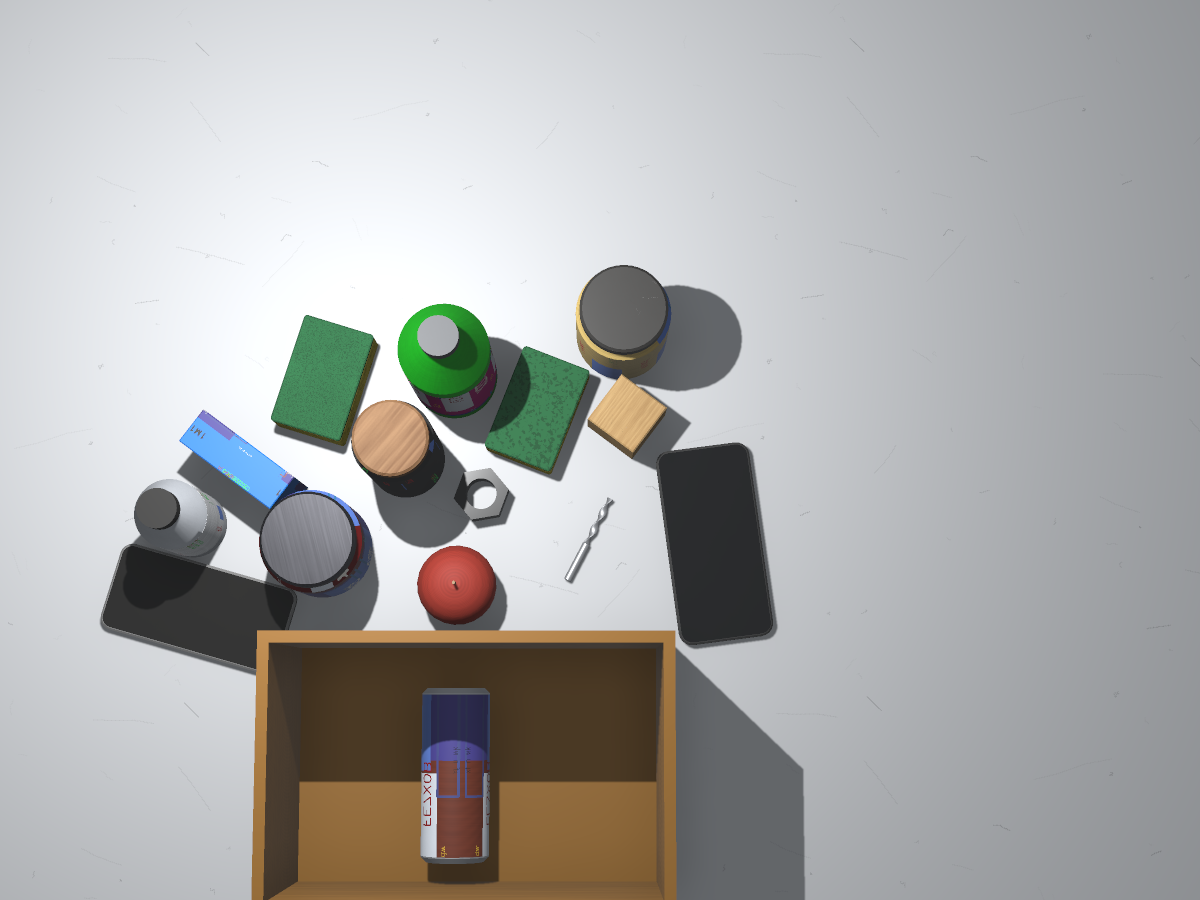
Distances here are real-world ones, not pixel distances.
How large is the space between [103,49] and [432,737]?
0.64 metres

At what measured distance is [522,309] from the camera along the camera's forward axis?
5.312ft

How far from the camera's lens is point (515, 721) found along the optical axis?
1.57 metres

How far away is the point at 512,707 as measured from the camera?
1.58 meters

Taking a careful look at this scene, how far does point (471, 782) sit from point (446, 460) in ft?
0.86

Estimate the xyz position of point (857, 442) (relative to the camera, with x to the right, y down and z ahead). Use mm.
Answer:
(210, -6, 1607)

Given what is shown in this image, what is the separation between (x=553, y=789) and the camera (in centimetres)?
156.8

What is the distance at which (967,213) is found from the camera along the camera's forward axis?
64.23 inches

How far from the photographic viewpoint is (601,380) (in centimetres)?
161.2

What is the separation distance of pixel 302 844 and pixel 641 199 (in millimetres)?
589

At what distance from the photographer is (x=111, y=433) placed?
1604 millimetres

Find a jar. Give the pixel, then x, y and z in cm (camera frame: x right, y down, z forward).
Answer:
(398, 448), at (-14.9, -0.1, 146.4)

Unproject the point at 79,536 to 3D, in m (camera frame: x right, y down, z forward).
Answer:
(-0.420, 0.070, 1.594)

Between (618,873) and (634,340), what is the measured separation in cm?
42.3

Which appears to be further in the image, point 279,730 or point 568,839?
point 568,839

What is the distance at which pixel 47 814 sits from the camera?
5.138ft

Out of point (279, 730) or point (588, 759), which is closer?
point (279, 730)

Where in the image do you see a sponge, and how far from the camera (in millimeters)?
(537, 410), 1581 millimeters
